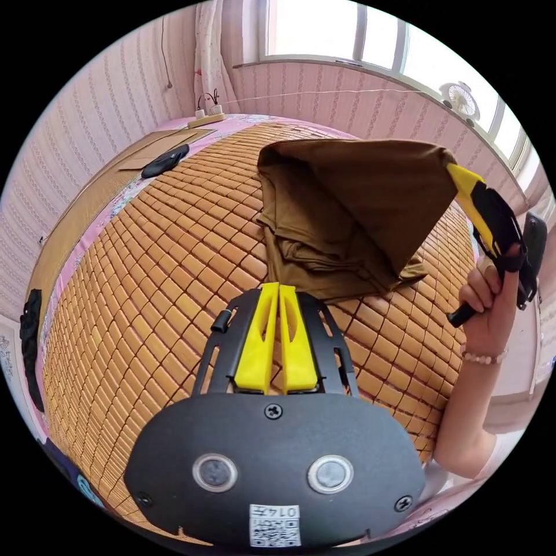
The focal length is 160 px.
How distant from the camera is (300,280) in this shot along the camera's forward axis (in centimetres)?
20.7

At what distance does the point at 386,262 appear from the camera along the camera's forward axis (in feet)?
0.69

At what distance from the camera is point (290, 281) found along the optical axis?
0.678 feet

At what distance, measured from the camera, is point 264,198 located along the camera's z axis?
26.7 cm

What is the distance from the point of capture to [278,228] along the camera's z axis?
0.738ft

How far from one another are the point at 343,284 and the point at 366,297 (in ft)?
0.12

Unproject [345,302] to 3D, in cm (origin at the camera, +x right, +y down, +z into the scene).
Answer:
(8.4, 2.2, 20.0)

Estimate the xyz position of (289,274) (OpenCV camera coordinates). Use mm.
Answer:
(12, -13, 209)

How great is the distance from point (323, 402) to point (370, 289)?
19.2 cm

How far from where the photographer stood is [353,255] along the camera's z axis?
21.4 cm

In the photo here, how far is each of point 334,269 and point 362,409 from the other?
18.0 centimetres

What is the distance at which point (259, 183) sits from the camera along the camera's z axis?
11.86 inches

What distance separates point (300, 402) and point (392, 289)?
8.98 inches

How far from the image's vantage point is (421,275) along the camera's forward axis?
208 mm

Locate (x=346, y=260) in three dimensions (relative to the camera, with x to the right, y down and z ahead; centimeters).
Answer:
(8.9, -3.2, 20.8)

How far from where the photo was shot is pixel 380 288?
20.2cm

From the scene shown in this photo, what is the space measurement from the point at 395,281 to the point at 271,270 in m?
0.18
